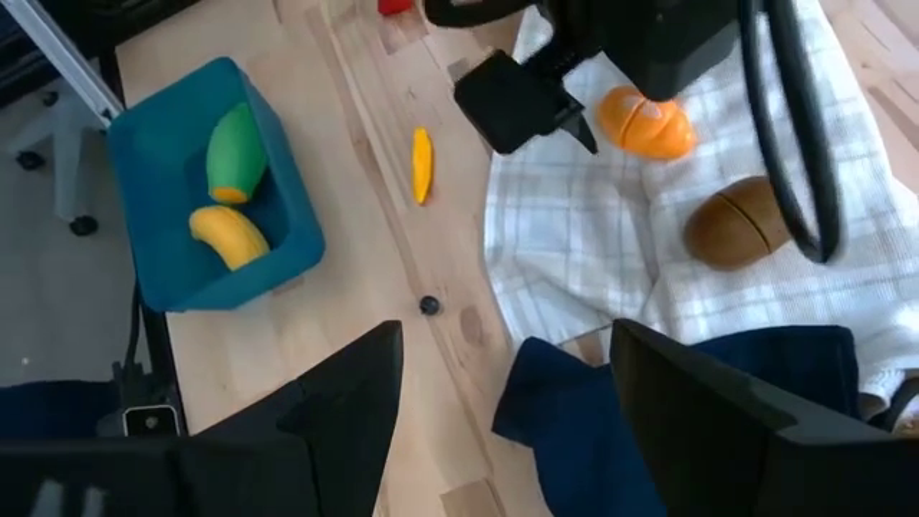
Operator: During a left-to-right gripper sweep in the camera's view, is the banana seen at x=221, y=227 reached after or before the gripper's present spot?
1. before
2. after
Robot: 1
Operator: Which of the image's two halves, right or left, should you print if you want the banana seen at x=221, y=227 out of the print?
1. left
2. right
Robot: 2
